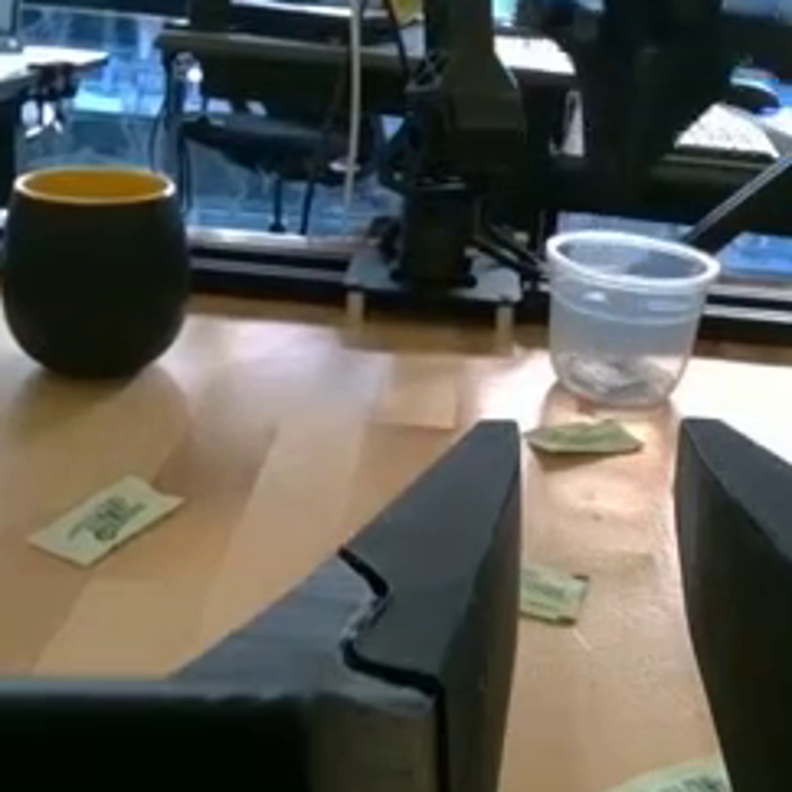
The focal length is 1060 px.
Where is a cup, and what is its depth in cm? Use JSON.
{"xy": [96, 237], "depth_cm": 57.0}
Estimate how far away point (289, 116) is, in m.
1.13
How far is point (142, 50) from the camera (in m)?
3.36
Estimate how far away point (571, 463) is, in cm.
56.4
